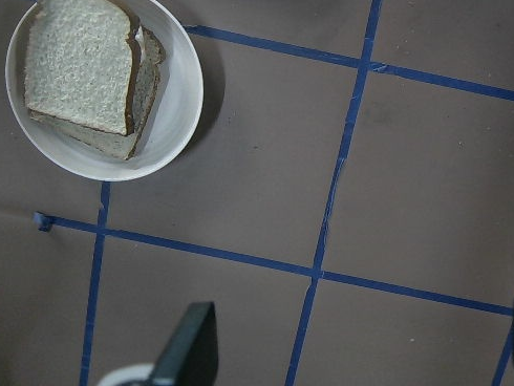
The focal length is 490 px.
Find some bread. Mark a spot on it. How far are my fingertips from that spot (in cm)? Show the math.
Where the fingertips would meet: at (361, 309), depth ≈ 16.0 cm
Bread: at (84, 50), depth ≈ 45.7 cm
Ahead = object depth - fingertip depth = 45.7 - 16.0 = 29.7 cm
Right of the fingertips ≈ -23.7 cm
Down from the fingertips ≈ -13.6 cm
Distance = √(ahead² + right² + down²) = √(29.7² + (-23.7)² + (-13.6)²) = 40.4 cm
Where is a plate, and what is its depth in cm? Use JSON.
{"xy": [177, 107], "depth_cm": 50.6}
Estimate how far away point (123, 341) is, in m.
0.570
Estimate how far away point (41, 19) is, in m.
0.450
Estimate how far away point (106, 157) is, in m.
0.514
